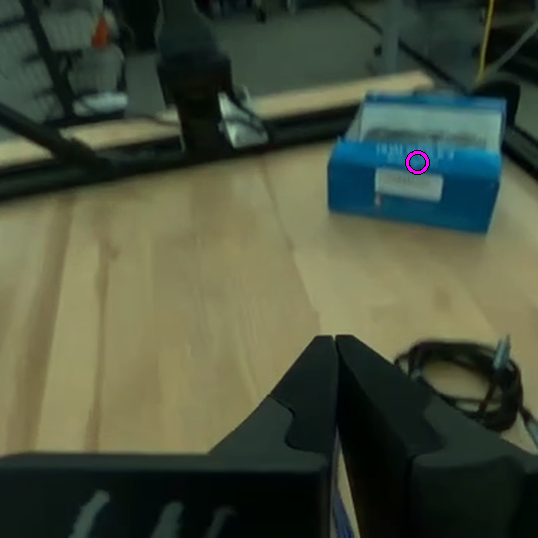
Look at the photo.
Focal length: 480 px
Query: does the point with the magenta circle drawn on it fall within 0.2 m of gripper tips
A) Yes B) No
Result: B) No
